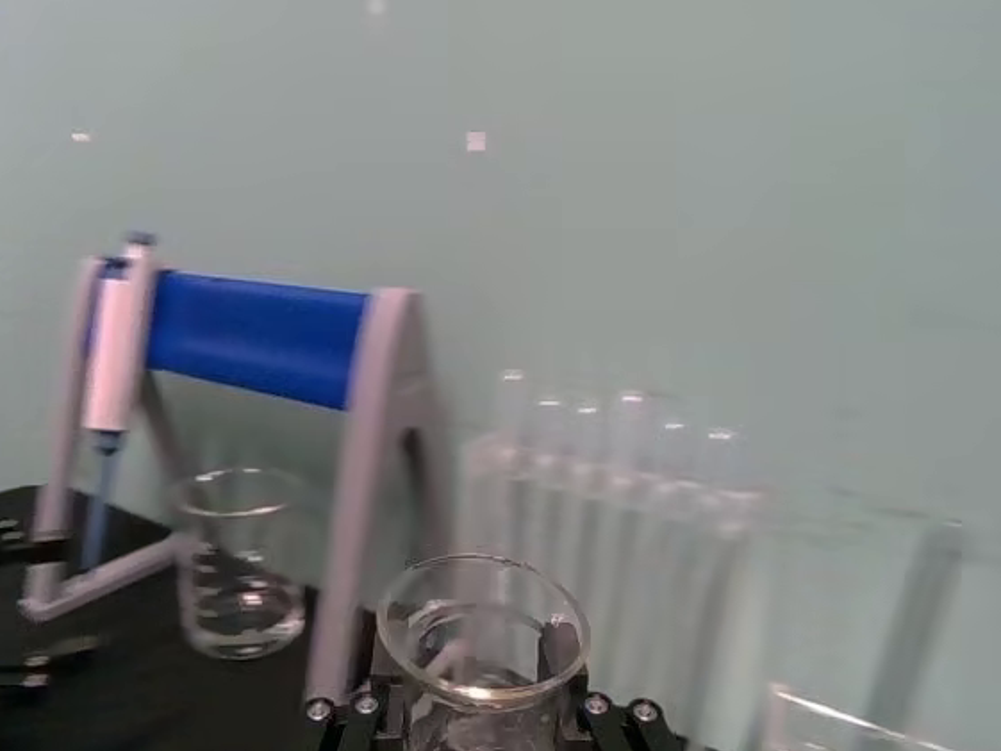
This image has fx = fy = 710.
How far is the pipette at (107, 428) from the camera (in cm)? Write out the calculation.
Real size ~ 23.5 cm
Edge pixels: (89, 569), (133, 236)
Size in the image = sqrt((133 - 89)**2 + (569 - 236)**2) = 336 px
Distance = focal length * real size / size in the image = 710 * 23.5 / 336 = 49.7 cm
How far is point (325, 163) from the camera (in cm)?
50.0
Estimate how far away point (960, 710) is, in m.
0.359
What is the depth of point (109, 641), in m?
0.513
